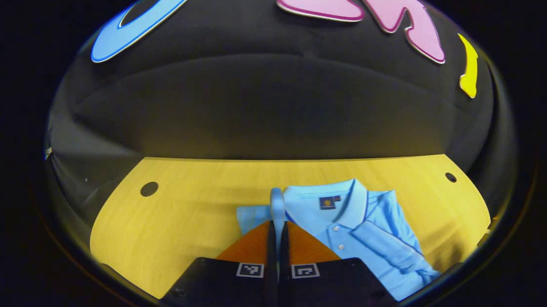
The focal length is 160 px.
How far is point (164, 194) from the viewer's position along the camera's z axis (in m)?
0.26

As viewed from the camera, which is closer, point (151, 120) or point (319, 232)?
point (319, 232)

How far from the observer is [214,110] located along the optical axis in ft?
0.80

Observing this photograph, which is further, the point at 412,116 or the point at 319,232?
the point at 412,116

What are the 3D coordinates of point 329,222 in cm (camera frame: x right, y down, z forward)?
(8.4, 12.0, 21.2)

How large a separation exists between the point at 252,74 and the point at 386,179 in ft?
1.15

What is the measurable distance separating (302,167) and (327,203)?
0.12 m

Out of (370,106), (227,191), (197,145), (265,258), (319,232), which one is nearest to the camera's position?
(265,258)

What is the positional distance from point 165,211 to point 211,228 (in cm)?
10.8

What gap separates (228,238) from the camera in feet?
0.64

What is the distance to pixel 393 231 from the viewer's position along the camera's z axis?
0.17 m

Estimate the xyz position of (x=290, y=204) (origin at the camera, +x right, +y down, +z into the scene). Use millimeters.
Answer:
(27, 93, 245)

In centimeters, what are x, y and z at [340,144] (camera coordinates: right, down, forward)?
(13.8, -2.2, 30.7)

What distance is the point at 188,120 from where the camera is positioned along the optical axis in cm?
25.8

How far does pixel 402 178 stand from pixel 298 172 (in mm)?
254

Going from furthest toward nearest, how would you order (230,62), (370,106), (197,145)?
(197,145)
(370,106)
(230,62)

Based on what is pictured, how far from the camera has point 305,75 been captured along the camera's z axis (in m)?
0.19

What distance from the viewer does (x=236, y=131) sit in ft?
0.93

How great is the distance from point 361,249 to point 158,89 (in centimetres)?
42.1

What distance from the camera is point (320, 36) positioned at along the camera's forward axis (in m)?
0.14

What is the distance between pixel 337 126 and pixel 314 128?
0.140ft

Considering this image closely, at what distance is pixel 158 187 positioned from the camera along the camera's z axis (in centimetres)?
27.8
